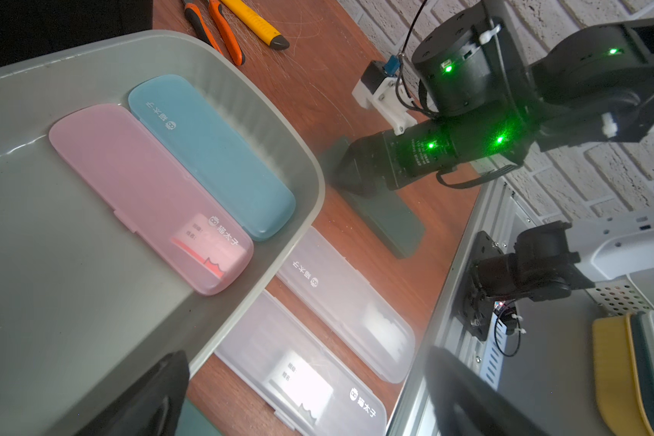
- real length of the pink case at (158, 199) (centimeters): 22.0
- depth order the frosted blue pencil case at (167, 104) vs the storage box at (71, 307) - farther: frosted blue pencil case
